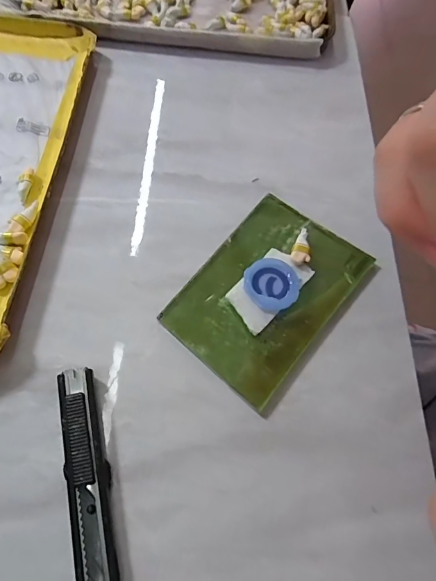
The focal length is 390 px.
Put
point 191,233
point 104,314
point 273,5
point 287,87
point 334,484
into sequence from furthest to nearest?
point 273,5, point 287,87, point 191,233, point 104,314, point 334,484

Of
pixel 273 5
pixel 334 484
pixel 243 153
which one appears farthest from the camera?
pixel 273 5

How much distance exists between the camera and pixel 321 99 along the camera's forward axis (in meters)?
0.28

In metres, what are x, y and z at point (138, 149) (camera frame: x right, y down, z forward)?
(-0.050, -0.087, 0.239)

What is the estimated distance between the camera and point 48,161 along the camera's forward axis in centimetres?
22.2

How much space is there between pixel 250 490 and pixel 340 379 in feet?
0.22

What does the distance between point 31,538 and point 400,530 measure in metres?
0.15

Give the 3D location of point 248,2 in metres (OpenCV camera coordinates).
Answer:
(0.022, -0.223, 0.312)

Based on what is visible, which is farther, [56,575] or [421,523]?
[421,523]

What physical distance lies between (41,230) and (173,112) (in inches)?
4.62

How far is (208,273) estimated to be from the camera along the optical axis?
20.3cm

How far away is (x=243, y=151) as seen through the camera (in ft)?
0.82

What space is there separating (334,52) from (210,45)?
9.2cm

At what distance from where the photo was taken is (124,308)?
19.3 cm

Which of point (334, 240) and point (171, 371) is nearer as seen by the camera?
point (171, 371)

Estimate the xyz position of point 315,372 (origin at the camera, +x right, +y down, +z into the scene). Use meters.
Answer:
(0.045, 0.038, 0.191)

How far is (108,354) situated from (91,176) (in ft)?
0.36

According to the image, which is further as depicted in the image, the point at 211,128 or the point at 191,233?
the point at 211,128

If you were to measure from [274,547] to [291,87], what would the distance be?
0.28m

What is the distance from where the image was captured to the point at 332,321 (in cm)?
20.4

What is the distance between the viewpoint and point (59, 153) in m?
0.23

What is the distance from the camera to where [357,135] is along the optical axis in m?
0.27

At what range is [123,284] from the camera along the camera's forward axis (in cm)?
19.9
